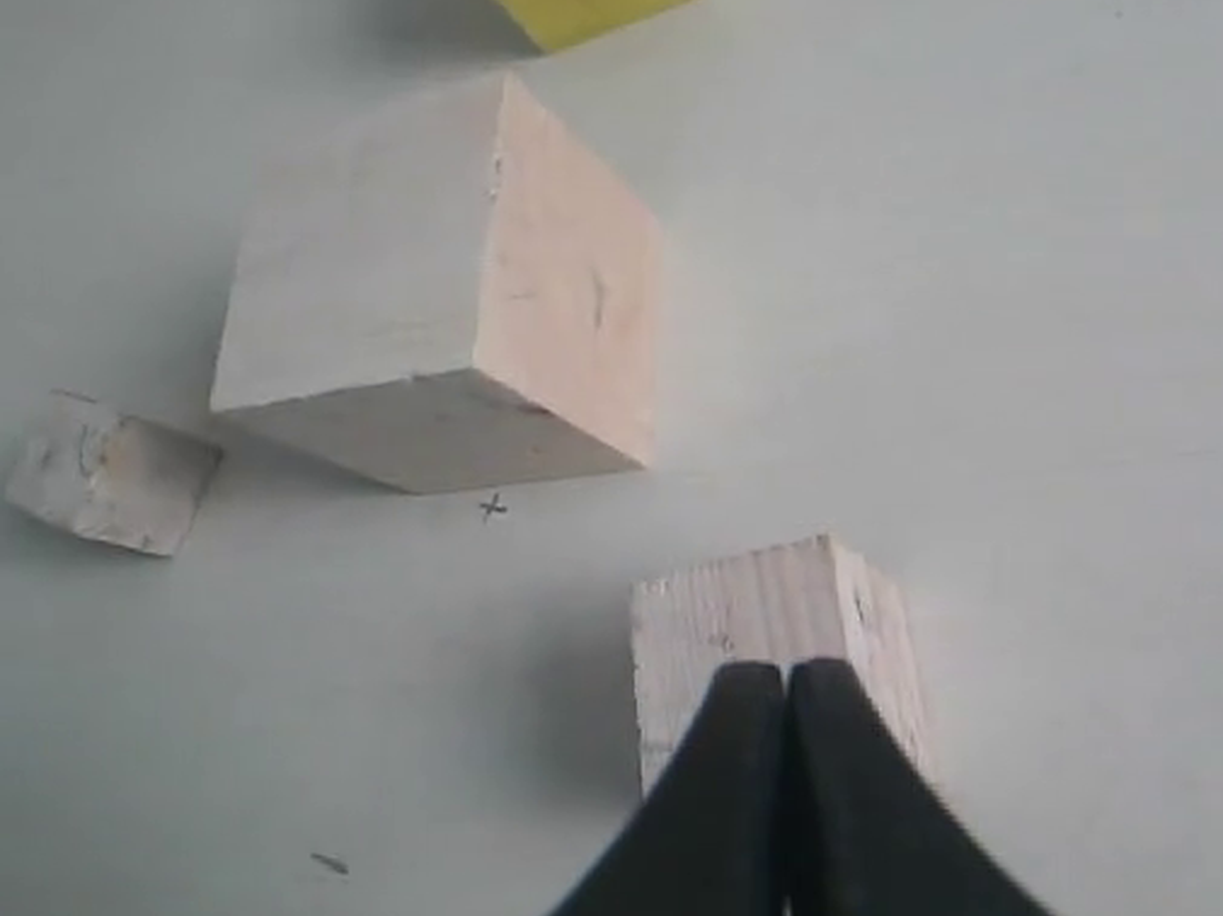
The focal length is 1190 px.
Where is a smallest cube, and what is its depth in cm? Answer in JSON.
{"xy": [115, 478], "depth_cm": 37.5}
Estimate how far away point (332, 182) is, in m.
0.303
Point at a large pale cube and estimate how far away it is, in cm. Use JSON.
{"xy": [444, 308], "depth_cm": 27.3}
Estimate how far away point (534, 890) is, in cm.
30.7
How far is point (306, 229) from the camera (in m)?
0.302
